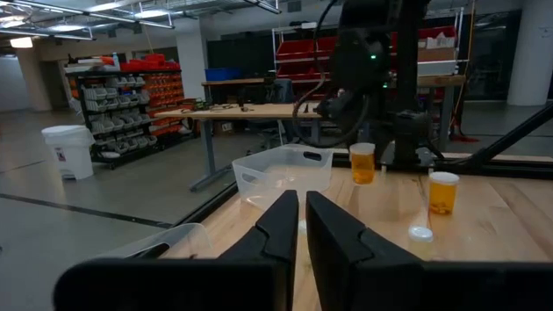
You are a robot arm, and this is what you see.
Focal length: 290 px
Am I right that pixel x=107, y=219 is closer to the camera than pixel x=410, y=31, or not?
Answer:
no
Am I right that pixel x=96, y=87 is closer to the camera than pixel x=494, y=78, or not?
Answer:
yes
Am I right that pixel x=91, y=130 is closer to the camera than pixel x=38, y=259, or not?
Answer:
no
